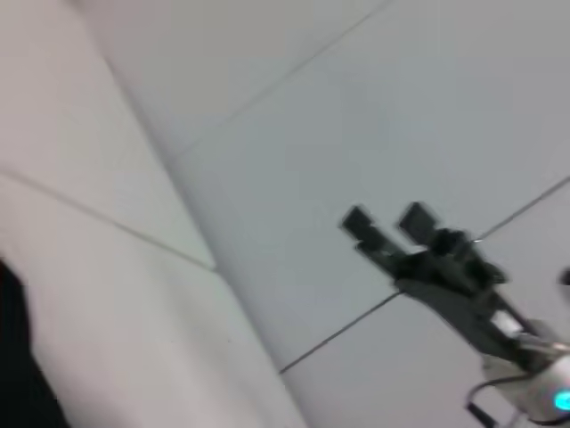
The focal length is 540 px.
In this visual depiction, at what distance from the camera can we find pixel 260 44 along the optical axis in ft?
2.747

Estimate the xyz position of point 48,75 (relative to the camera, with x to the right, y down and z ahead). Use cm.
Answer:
(-23.7, -14.6, 56.5)

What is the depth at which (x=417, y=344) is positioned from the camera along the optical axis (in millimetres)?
689

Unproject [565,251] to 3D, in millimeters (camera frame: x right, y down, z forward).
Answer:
(346, 42, 661)

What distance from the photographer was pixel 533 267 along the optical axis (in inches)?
26.27

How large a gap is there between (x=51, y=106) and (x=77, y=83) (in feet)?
0.447

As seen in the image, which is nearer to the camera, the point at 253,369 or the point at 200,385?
the point at 200,385

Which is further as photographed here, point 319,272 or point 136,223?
point 319,272

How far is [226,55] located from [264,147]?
16.8cm

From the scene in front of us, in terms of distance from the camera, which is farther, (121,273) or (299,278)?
(299,278)

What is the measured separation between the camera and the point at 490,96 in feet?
2.376

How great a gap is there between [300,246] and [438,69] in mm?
309

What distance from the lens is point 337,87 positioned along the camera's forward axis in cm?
78.8

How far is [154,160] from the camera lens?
76.0 centimetres

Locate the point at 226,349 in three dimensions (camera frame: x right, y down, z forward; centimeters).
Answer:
(-5.3, 13.6, 55.5)

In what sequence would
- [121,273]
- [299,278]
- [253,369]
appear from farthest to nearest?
[299,278], [253,369], [121,273]

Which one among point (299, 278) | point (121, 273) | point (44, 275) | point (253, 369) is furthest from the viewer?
point (299, 278)

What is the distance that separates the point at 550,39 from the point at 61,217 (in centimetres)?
64.8

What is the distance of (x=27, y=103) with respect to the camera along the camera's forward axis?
0.478 metres

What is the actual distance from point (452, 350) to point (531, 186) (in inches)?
8.97

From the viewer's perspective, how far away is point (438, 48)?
2.478 ft

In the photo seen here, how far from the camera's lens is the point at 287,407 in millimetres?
625

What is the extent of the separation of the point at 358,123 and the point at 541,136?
9.22 inches
